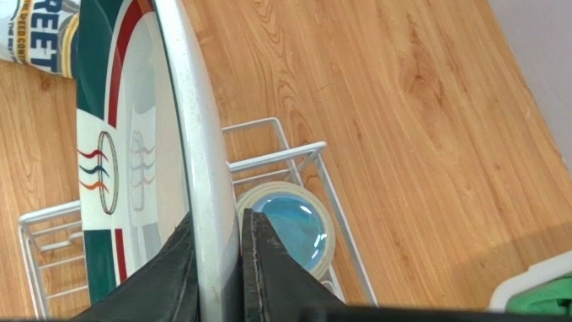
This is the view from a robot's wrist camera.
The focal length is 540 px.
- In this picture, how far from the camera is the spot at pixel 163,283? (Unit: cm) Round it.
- The depth is 9 centimeters.
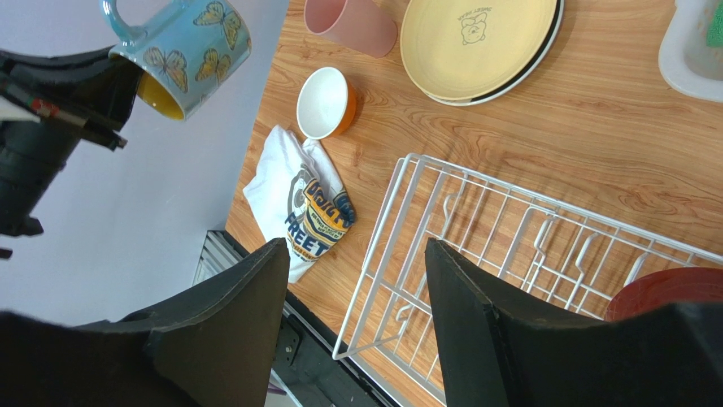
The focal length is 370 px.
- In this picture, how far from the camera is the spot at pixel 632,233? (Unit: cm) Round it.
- The depth is 36 centimeters.
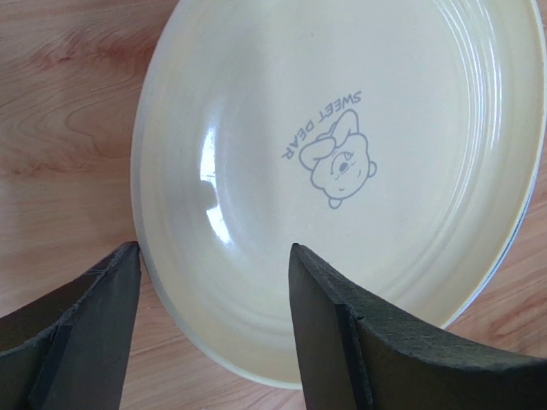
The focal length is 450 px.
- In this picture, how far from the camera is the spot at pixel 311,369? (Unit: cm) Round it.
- The depth is 12 centimeters.
